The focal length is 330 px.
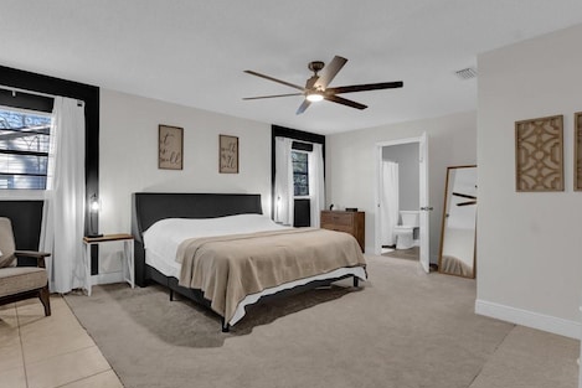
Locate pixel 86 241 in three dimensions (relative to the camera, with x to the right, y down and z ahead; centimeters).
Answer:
(-247, 57, 382)

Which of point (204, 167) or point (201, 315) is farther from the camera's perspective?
point (204, 167)

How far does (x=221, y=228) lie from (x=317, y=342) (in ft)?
7.40

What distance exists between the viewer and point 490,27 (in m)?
2.93

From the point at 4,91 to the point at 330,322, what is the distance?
14.4ft

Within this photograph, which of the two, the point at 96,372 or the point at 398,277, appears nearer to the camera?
the point at 96,372

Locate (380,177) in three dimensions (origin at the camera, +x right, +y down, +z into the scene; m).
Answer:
(1.76, -0.31, 6.65)

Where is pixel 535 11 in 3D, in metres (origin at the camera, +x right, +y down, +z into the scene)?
(1.90, -1.42, 2.70)

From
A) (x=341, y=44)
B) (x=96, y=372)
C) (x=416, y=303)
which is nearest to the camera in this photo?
(x=96, y=372)

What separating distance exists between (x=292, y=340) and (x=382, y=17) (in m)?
2.73

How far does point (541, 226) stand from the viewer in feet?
9.95

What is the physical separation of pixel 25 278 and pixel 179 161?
2.61 m

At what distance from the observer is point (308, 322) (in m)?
3.06

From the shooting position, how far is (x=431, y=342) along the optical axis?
2688 mm

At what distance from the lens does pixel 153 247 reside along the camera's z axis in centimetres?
396

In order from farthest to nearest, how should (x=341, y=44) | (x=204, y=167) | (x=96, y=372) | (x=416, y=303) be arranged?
(x=204, y=167), (x=416, y=303), (x=341, y=44), (x=96, y=372)

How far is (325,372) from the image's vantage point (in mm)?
2196

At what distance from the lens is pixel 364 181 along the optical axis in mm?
6930

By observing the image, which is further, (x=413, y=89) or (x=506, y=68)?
(x=413, y=89)

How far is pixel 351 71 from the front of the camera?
3.79 metres

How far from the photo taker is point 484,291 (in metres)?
3.32

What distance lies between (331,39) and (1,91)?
146 inches

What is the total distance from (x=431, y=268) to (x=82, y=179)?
5419mm
